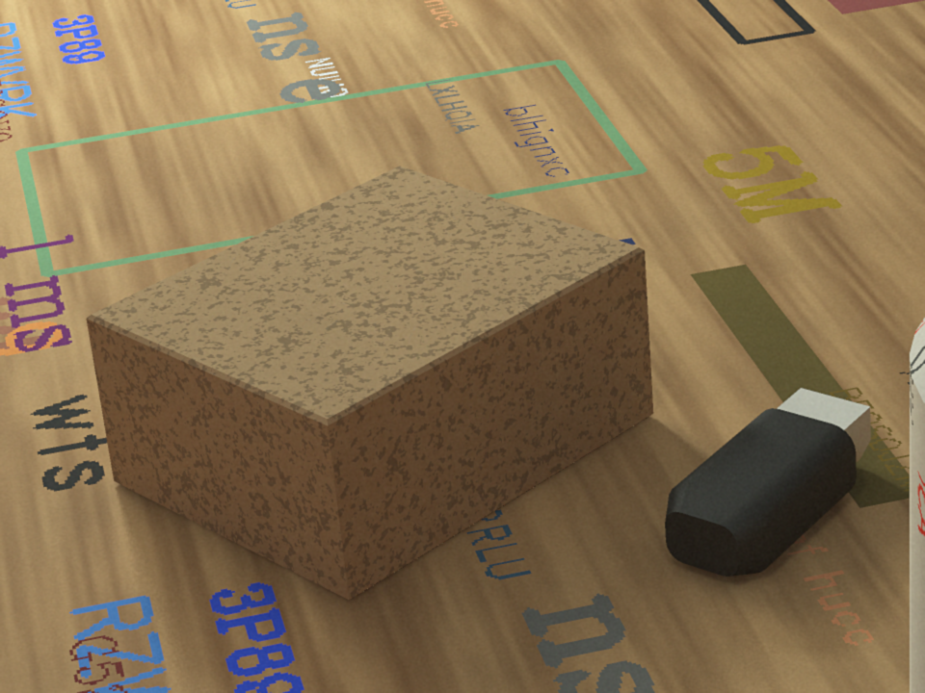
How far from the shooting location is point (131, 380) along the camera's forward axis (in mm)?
509

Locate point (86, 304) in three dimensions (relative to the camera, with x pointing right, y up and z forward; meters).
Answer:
(-0.088, 0.010, 0.604)

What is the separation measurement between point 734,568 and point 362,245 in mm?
107

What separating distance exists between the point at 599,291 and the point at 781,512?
0.205ft

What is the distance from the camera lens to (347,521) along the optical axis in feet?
1.566

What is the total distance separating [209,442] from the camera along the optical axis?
49.7cm

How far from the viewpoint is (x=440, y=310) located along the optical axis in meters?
0.501

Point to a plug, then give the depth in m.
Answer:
(767, 484), 0.480 m

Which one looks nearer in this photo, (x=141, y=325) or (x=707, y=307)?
(x=141, y=325)

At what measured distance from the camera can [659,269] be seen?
0.596 m

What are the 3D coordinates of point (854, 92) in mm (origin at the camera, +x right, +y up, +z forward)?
(102, 66, 676)

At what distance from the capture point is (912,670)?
0.346m

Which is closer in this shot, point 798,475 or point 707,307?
point 798,475

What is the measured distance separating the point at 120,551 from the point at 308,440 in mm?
57

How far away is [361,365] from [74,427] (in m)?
0.095

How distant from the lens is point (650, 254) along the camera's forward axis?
1.977 ft

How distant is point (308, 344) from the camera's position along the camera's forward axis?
19.40 inches

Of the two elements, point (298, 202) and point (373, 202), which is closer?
point (373, 202)
